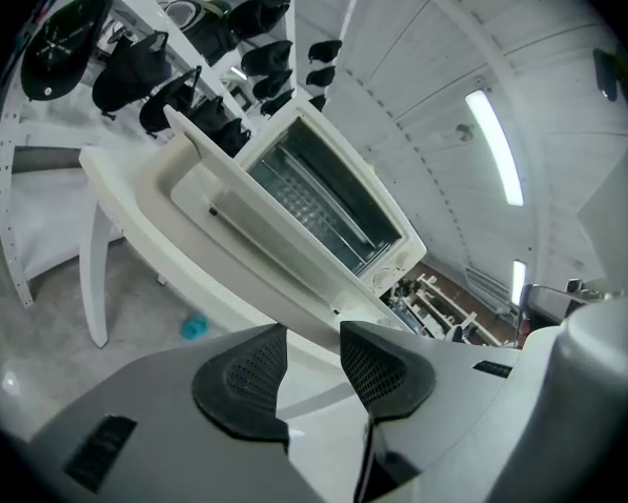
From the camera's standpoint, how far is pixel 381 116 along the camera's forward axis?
7.072ft

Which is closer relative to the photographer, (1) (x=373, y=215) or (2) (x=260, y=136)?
(2) (x=260, y=136)

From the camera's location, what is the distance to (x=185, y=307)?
2.489 feet

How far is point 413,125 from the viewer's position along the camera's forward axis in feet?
5.954

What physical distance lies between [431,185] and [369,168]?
347.3 cm

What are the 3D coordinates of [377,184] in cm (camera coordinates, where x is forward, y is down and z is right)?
(27.4, -12.5, 11.9)

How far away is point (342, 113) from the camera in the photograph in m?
2.863

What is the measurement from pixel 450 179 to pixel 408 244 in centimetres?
298.4

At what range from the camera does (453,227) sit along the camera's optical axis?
2930mm

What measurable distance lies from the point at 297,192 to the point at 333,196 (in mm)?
73

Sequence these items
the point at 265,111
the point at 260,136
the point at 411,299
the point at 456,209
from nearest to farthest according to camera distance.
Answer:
the point at 260,136 < the point at 265,111 < the point at 456,209 < the point at 411,299

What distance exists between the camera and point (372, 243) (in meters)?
0.351

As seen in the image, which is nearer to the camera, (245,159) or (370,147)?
(245,159)

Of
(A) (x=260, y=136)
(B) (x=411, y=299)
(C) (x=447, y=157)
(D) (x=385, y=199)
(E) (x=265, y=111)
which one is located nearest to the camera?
(A) (x=260, y=136)

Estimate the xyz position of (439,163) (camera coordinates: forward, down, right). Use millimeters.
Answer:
(2029, -1430, 2082)

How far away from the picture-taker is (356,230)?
1.105 ft

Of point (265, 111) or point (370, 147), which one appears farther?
point (370, 147)

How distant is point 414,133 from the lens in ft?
6.324

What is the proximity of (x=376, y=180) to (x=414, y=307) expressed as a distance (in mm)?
4902

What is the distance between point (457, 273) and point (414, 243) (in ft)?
17.537

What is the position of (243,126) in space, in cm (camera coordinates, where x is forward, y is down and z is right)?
(82.1, -81.6, -46.0)

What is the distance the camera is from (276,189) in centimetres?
28.7

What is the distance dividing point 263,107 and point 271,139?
984 mm
